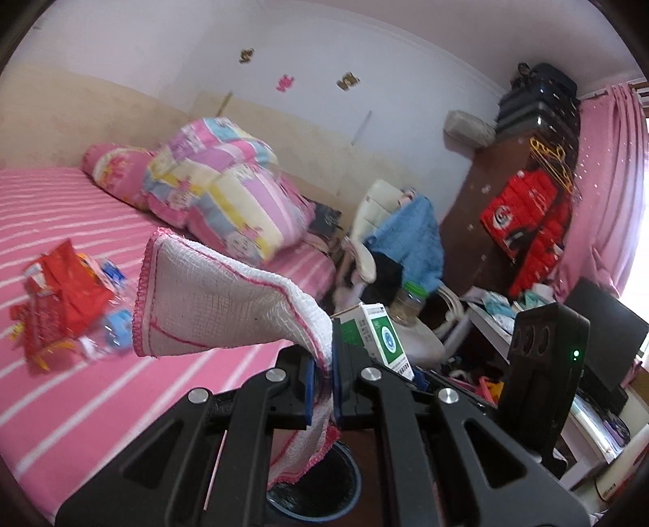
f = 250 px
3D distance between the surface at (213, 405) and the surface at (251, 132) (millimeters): 2197
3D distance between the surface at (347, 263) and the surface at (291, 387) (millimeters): 1177
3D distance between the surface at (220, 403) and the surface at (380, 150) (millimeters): 1980
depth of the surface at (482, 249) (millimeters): 1104
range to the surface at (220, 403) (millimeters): 65
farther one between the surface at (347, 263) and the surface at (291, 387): surface at (347, 263)
